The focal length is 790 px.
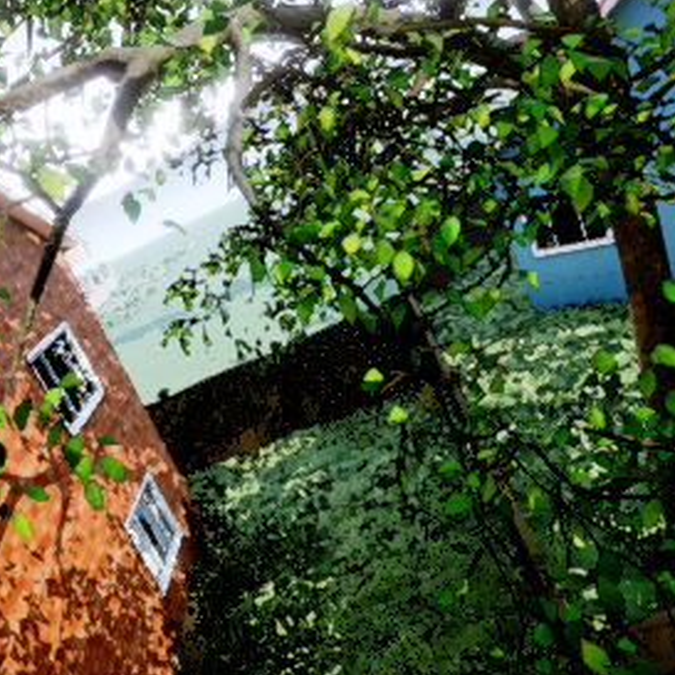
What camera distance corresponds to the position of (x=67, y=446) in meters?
3.15

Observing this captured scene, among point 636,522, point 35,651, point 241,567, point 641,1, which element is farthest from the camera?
point 641,1

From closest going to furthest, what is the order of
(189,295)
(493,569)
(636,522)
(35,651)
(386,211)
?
(636,522), (386,211), (35,651), (189,295), (493,569)

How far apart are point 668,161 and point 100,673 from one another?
8.36 m

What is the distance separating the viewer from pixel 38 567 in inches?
348

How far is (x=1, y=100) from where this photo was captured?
14.8ft

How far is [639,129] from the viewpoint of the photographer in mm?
4034

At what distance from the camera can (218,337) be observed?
34968mm

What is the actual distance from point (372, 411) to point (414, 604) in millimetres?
7992

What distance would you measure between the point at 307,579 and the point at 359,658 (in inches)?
113

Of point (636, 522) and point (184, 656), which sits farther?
point (184, 656)

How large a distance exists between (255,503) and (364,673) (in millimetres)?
7065

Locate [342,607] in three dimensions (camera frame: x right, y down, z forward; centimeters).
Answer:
(7, 431, 1228)

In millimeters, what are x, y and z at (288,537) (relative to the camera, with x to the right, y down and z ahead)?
(-1007, 4015, 15422)

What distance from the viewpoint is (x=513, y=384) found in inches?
706

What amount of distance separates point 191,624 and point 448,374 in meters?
5.90

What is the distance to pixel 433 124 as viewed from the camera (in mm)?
3572

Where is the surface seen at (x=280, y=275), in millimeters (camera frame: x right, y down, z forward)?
(-258, -244, 3423)

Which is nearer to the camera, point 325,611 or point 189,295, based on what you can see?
point 189,295

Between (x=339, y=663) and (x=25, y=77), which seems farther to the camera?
(x=339, y=663)

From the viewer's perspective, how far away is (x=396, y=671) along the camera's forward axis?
10.5m

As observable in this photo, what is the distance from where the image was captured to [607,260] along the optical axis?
19.9 meters

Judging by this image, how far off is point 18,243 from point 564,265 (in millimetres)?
13279
